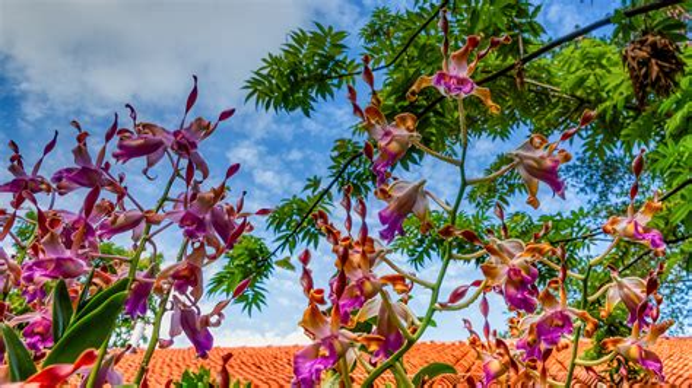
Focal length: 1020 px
Is the pink flower at column 460, row 73's width under 20 centimetres? Answer yes or no.

yes

how far away is the green leaf at column 88, row 331 from the camera in this shot
I need it in centimeters.

59.9 centimetres

